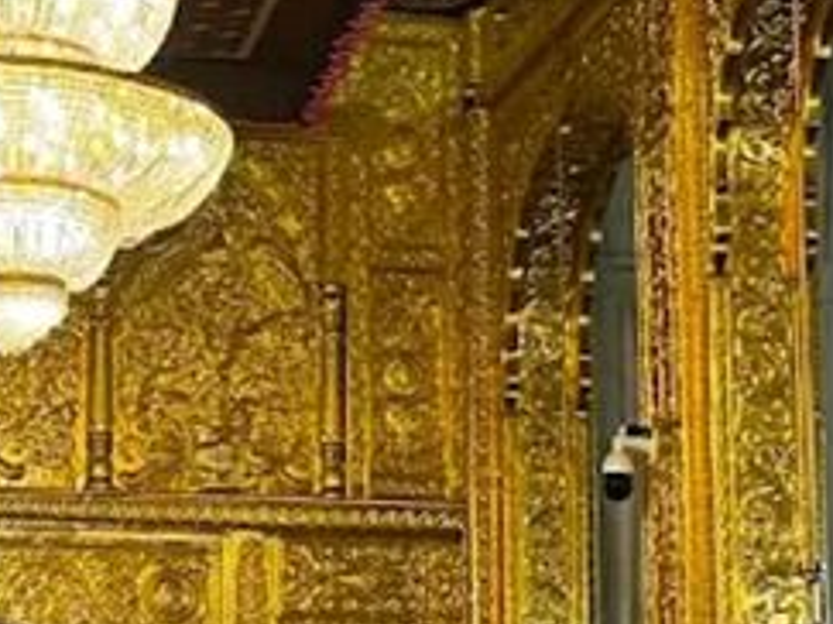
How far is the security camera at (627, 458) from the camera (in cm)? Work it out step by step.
Edges: (642, 422), (607, 501)
Actual size ≈ 32.7 cm
Size in the image = √((642 − 607)² + (501 − 422)²) = 86 px
Focal length ≈ 2870 px
Depth = focal length × actual size / size in the image = 2870 × 32.7 / 86 = 1091.3 cm
